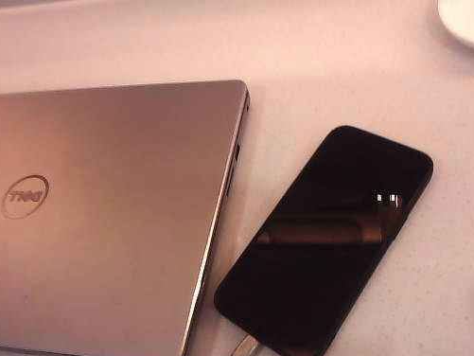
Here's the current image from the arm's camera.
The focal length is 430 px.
Suppose this photo were printed on window glass so it reads correctly from indoors. Seen from outdoors, is the phone at (290,291) to the left or right of the silver laptop at (105,180)? -> left
Suppose the silver laptop at (105,180) gets nudged to the left in the picture; would it end up more centred? -> no
